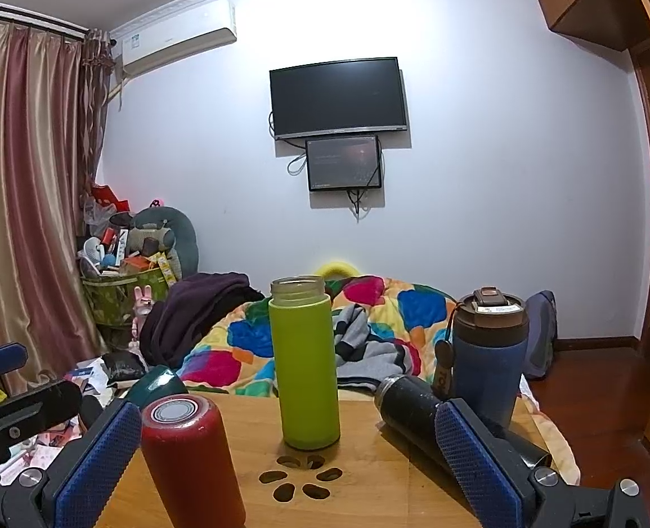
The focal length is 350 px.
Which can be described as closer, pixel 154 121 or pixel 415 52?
pixel 415 52

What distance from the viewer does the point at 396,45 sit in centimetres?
174.1

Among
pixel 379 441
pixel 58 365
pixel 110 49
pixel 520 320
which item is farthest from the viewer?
pixel 110 49

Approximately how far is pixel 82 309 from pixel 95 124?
134.9cm

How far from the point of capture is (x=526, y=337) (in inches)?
11.60

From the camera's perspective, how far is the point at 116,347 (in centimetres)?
185.0

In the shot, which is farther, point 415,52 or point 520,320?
point 415,52

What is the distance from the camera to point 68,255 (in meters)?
1.68

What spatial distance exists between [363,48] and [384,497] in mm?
2134

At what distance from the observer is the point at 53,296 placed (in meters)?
1.52

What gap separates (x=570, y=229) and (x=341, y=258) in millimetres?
1469

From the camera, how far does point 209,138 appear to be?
2015 mm

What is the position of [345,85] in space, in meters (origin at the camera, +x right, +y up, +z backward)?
(0.139, 1.012, -1.782)

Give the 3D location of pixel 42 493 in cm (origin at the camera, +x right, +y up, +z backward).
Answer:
(-6.7, -5.4, -4.8)

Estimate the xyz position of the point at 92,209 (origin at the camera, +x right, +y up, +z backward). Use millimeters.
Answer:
(-1542, 414, -1949)

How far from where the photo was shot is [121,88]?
2041 mm

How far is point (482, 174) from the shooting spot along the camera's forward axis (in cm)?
180.5

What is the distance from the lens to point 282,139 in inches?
76.84

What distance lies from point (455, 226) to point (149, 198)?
1.95 metres

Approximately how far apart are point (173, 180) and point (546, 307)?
93.29 inches

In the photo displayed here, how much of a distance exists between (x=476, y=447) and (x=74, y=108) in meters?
2.65

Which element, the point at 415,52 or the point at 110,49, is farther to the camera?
the point at 110,49

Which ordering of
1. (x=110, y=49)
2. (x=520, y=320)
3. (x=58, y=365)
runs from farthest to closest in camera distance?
(x=110, y=49), (x=58, y=365), (x=520, y=320)
